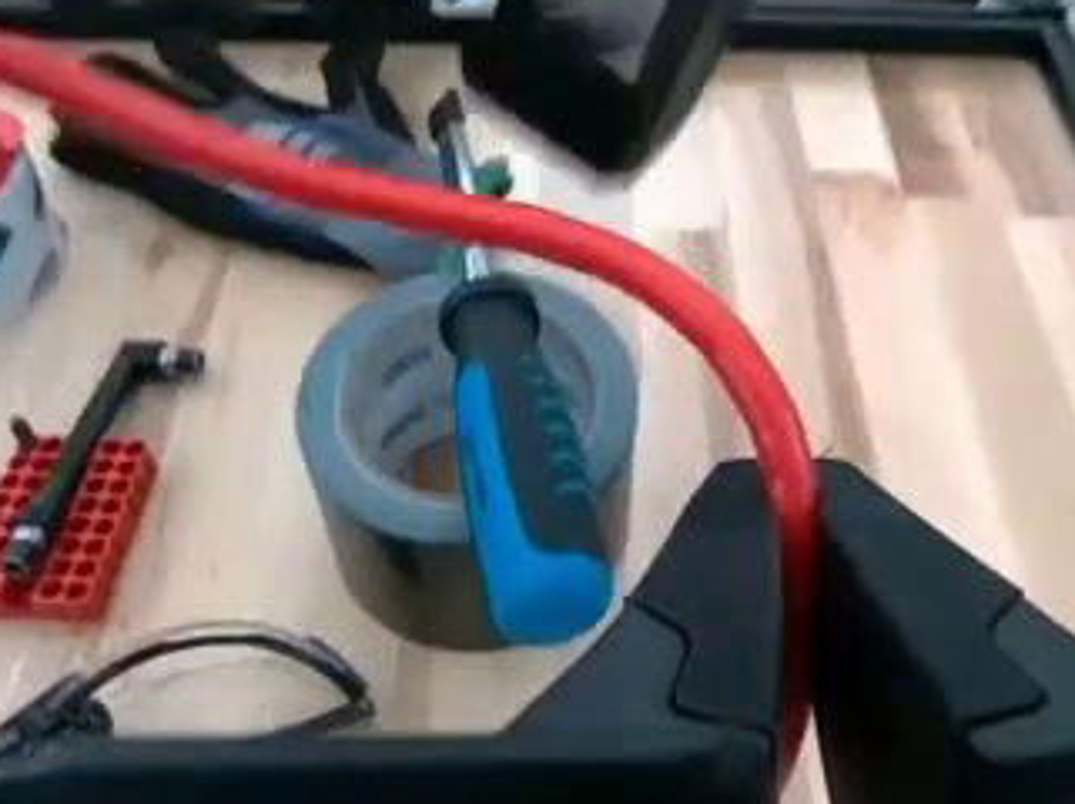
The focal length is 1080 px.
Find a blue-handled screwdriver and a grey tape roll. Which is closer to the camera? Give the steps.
Blue-handled screwdriver: at (517, 430), depth ≈ 29.0 cm
Grey tape roll: at (376, 390), depth ≈ 35.1 cm
Comparison: 29.0 < 35.1
Answer: blue-handled screwdriver
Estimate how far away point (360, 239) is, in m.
0.46
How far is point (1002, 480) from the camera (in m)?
0.42
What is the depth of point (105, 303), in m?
0.45
